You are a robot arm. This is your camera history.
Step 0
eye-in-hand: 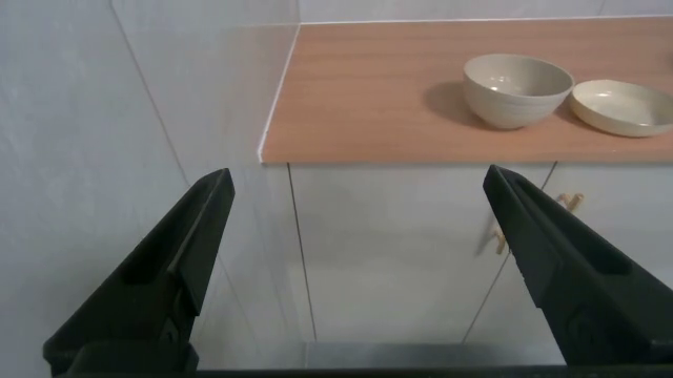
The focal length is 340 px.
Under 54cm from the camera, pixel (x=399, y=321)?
No

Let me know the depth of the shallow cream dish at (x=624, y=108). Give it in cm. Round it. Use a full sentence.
The shallow cream dish at (x=624, y=108) is at a depth of 53cm.

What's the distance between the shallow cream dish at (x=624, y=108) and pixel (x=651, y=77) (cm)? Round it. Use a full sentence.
Measured point to point, the shallow cream dish at (x=624, y=108) and pixel (x=651, y=77) are 18cm apart.

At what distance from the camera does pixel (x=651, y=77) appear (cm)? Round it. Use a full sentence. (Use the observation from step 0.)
From the lens, pixel (x=651, y=77) is about 62cm away.

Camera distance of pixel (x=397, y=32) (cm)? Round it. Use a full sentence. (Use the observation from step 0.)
The distance from the camera to pixel (x=397, y=32) is 78cm.

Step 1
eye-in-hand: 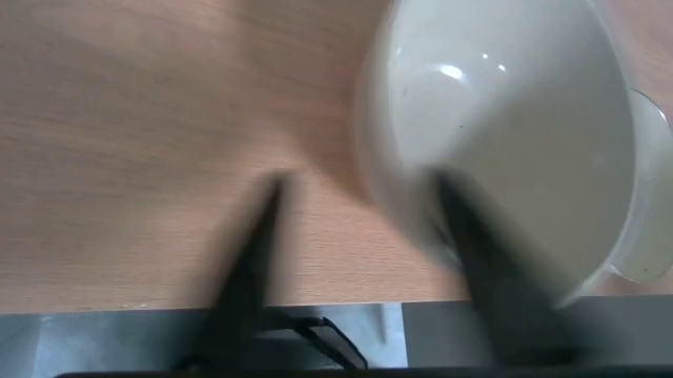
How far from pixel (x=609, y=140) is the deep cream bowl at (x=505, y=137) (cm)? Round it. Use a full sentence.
The distance of the deep cream bowl at (x=505, y=137) from pixel (x=609, y=140) is about 5cm.

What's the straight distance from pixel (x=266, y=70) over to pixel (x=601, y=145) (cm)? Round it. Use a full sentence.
The actual distance between pixel (x=266, y=70) and pixel (x=601, y=145) is close to 18cm.

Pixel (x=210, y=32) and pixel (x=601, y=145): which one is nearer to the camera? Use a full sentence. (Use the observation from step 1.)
Of pixel (x=210, y=32) and pixel (x=601, y=145), the lower depth value goes to pixel (x=210, y=32).

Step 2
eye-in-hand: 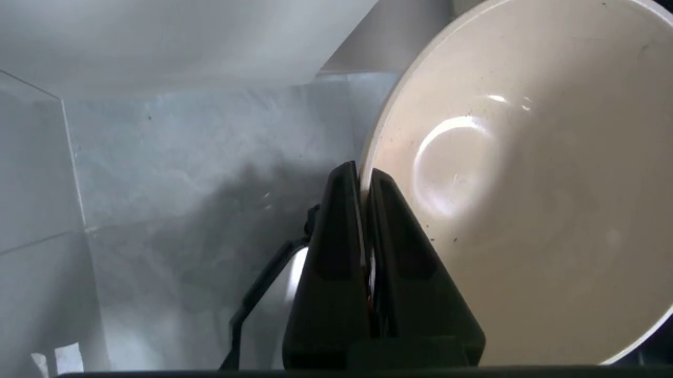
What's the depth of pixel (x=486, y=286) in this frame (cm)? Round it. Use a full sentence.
Pixel (x=486, y=286) appears at a camera distance of 16cm.

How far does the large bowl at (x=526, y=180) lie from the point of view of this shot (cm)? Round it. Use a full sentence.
The large bowl at (x=526, y=180) is at a depth of 17cm.

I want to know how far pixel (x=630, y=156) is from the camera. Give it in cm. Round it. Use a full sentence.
The distance between the lens and pixel (x=630, y=156) is 15cm.

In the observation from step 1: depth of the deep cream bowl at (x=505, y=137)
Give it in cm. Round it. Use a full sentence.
Seen from the camera, the deep cream bowl at (x=505, y=137) lies at a depth of 20cm.

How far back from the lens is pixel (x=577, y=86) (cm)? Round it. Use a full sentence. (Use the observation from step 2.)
Seen from the camera, pixel (x=577, y=86) lies at a depth of 15cm.

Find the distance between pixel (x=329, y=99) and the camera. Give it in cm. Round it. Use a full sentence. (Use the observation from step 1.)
Seen from the camera, pixel (x=329, y=99) lies at a depth of 16cm.

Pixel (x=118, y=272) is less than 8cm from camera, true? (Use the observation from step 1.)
No

